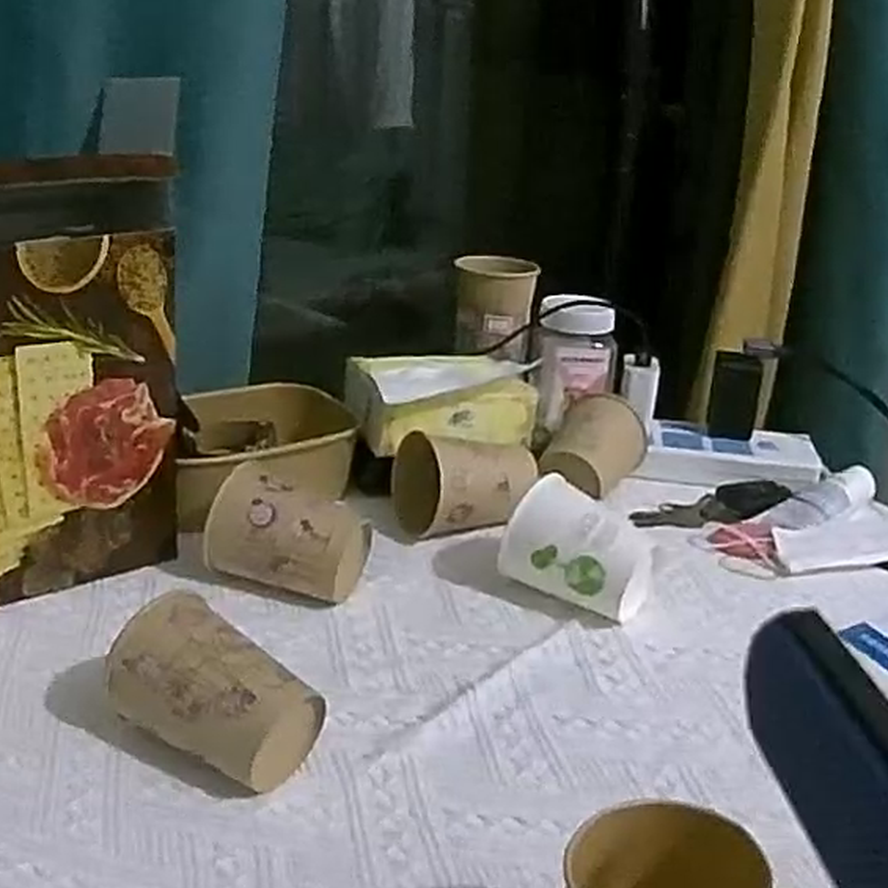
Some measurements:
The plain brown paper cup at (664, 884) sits 302 mm from the camera.
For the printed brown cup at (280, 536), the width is 62 mm.
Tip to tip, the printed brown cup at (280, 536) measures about 96 mm.
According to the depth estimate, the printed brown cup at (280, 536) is 558 mm from the camera.
